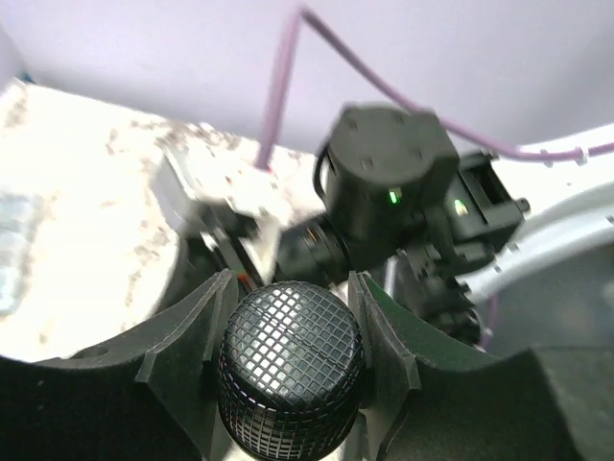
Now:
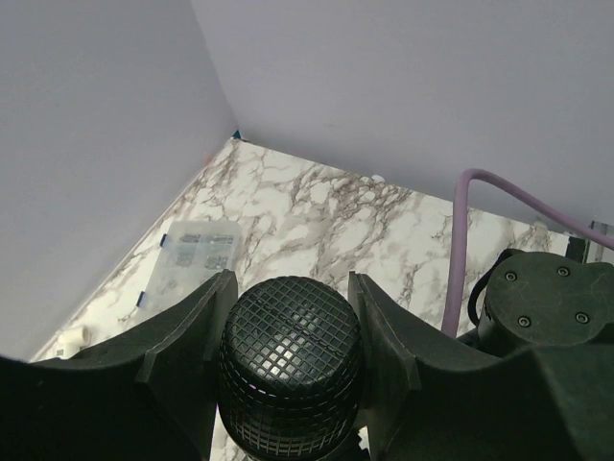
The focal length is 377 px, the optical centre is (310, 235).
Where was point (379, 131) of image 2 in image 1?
[201, 72]
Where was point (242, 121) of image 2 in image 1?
[32, 59]
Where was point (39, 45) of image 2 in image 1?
out of view
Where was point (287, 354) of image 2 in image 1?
moved
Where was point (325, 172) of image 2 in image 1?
[145, 119]
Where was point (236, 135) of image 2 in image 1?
[25, 78]
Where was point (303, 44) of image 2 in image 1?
out of view
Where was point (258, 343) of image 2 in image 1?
moved
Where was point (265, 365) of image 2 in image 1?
moved
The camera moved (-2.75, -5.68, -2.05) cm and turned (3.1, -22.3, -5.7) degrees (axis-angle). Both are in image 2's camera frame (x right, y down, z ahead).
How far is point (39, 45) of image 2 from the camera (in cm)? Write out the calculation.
In image 1: out of view, so can't triangulate
Depth by eye ≈ 50.1 cm
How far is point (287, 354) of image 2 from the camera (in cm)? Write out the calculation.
In image 1: it moved, so can't triangulate
Depth by eye ≈ 9.8 cm
